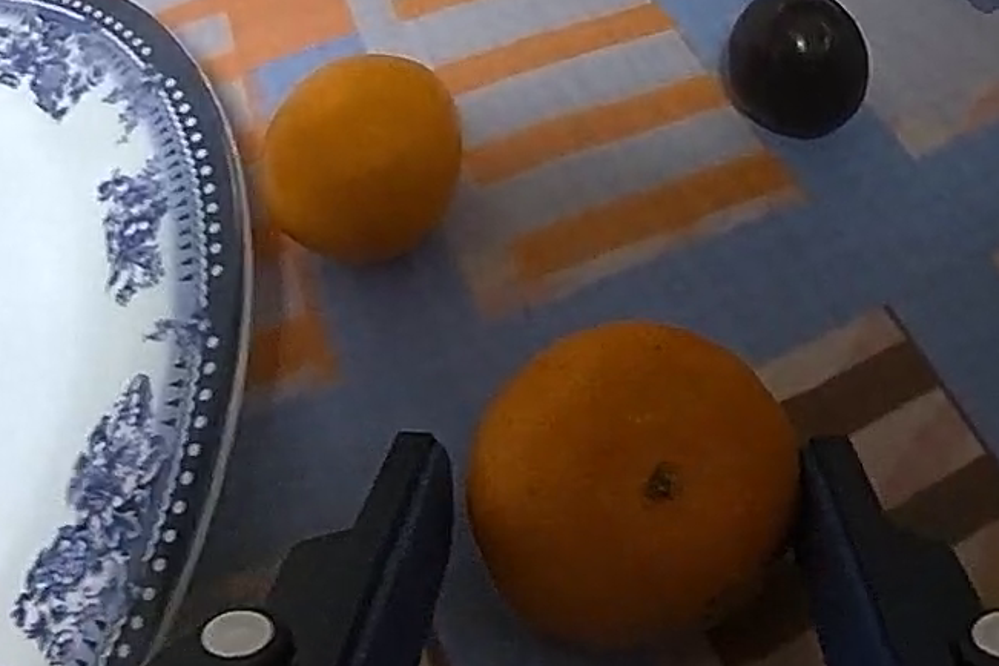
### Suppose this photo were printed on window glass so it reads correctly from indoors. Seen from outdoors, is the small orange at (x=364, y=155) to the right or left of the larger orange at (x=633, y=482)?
Right

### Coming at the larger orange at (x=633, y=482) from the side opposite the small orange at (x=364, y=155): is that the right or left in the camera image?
Right

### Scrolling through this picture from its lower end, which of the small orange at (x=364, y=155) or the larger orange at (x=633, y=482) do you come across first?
The larger orange

